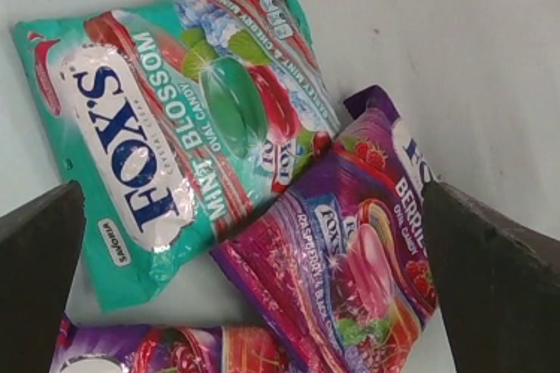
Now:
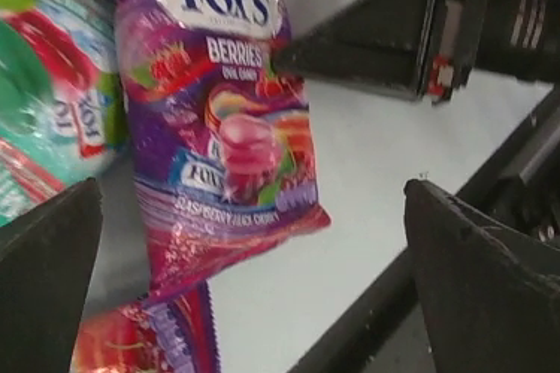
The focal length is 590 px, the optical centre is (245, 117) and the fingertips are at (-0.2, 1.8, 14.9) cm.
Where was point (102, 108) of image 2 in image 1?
[296, 156]
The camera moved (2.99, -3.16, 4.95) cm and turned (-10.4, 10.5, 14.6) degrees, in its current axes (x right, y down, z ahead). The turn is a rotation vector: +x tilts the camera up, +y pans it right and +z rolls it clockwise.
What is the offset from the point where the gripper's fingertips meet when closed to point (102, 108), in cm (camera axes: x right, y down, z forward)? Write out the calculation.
Same point in image 1: (296, 156)
Lens distortion: small
Corrected for the turn = (296, 156) rotated by (10.4, -10.5, -14.6) degrees = (183, 49)
Shift in x = 183 − 102 = 81 px
Pixels from centre = 183 − 245 = -62 px
Depth = (focal length × move right − pixels from centre × move ahead) ÷ shift = (590 × 2.99 − (-62) × 4.95) ÷ 81 = (1764.1 − (-306.9)) ÷ 81 = 2071 ÷ 81 = 25.6 cm
Right of the camera = (x − centre x) × depth ÷ focal length = (102 − 245) × 25.6 ÷ 590 = -6.2 cm
Down from the camera = (y − centre y) × depth ÷ focal length = (108 − 117) × 25.6 ÷ 590 = -0.4 cm
Offset = (right, down, depth) − fingertips = (-6.2, -0.4, 25.6) − (-0.2, 1.8, 14.9) = (-6.0, -2.2, 10.7) cm
Is that point where the fingertips would close? no
